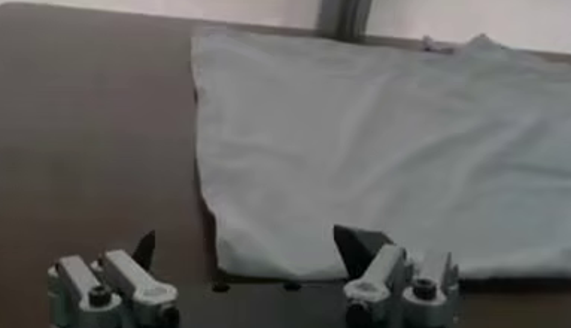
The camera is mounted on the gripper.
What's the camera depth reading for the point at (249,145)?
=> approximately 37.5 cm
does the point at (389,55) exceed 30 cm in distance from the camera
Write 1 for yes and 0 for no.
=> 1
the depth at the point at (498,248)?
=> approximately 31.0 cm
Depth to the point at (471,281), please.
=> approximately 28.7 cm
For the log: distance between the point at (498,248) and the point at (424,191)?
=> approximately 6.3 cm
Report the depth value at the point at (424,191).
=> approximately 35.6 cm
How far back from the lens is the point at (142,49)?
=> approximately 53.8 cm
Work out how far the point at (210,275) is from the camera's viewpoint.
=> approximately 25.0 cm
